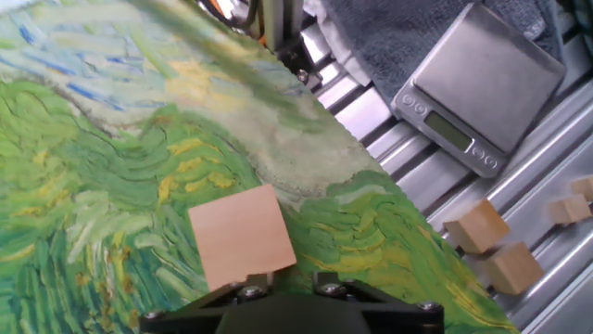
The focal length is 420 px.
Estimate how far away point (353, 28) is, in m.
0.37
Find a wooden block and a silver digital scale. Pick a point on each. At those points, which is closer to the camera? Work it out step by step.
Wooden block: at (237, 223), depth: about 28.3 cm
Silver digital scale: at (474, 94), depth: about 35.5 cm
Comparison: 28.3 < 35.5
Closer to the camera: wooden block
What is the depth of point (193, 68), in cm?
36.5
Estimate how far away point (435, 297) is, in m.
0.34
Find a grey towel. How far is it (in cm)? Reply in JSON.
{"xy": [392, 29], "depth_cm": 37.4}
